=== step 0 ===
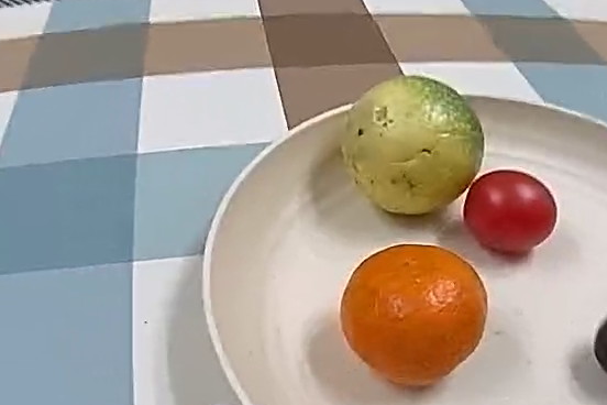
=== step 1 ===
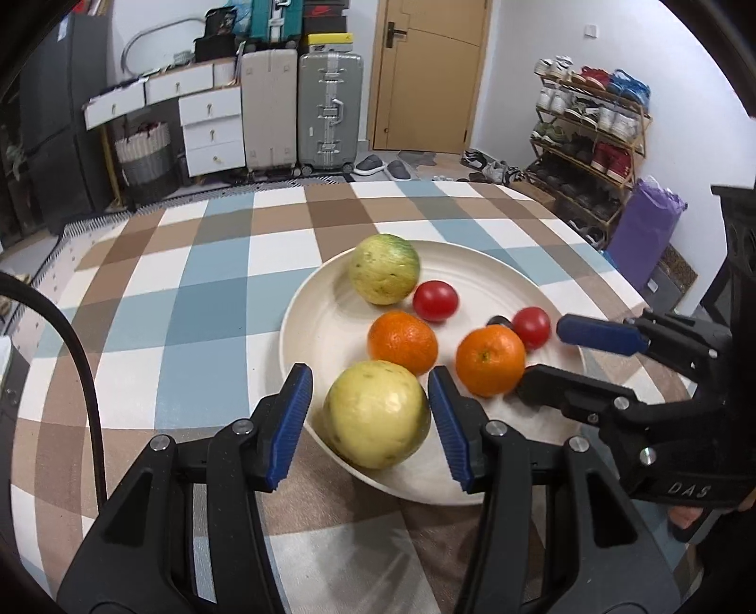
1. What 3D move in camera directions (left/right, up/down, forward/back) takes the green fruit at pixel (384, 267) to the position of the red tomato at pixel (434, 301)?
right by 3.3 cm; down by 2.1 cm; forward by 0.6 cm
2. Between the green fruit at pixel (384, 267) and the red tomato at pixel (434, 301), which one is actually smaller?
the red tomato
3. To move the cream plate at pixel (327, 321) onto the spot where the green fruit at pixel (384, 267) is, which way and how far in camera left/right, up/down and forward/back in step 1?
right by 3.8 cm; up by 3.4 cm; back by 1.2 cm
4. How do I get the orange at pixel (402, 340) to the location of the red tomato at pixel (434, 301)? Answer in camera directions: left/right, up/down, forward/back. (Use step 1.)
right by 2.5 cm; up by 1.9 cm; forward by 4.0 cm
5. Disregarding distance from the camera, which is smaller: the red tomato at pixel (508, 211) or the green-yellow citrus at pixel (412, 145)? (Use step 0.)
the red tomato
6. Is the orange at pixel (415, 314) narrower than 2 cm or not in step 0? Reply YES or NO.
NO
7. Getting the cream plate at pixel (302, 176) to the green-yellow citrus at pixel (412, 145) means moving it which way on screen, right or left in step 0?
right
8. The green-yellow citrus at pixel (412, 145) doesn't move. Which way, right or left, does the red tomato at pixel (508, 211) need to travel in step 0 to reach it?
left
